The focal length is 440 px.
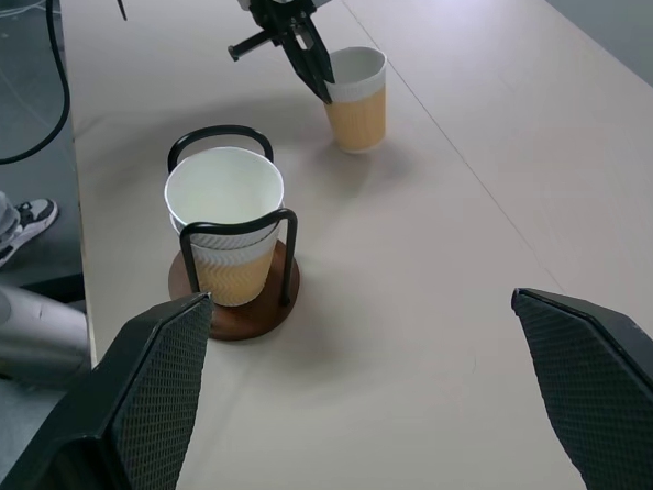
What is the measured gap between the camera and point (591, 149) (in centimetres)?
52.5

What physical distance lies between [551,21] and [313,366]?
0.689m

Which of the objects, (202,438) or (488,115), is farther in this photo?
(488,115)

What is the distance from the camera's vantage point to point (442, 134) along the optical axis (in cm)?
52.3

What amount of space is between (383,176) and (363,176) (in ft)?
0.074

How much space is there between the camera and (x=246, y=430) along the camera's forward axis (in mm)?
297

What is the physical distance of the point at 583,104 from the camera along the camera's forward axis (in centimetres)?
57.6

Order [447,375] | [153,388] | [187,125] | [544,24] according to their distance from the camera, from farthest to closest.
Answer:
[544,24] > [187,125] > [447,375] > [153,388]

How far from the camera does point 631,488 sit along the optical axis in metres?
0.067

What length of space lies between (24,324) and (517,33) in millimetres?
765

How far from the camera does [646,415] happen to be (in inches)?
2.49

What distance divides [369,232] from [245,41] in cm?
21.7

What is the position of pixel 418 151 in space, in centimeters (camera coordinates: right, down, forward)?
(10.6, -10.8, 50.4)

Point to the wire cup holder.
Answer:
[247,322]

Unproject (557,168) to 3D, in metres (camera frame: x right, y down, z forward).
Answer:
(0.266, -0.088, 0.501)

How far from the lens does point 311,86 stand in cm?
41.1

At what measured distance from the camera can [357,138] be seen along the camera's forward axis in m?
0.448

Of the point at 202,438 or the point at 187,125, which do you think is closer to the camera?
the point at 202,438
